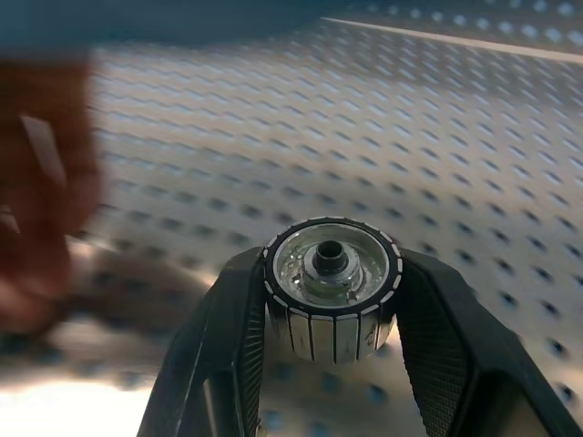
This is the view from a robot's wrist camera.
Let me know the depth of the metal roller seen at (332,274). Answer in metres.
Approximately 0.086 m.

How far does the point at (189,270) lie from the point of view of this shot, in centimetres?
Approximately 14.8 cm.

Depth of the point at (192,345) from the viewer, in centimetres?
Approximately 6.1 cm.

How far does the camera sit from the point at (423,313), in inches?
Approximately 2.9 in.

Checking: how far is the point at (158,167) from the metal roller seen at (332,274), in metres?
Approximately 0.132 m.

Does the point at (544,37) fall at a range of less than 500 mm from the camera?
Yep.

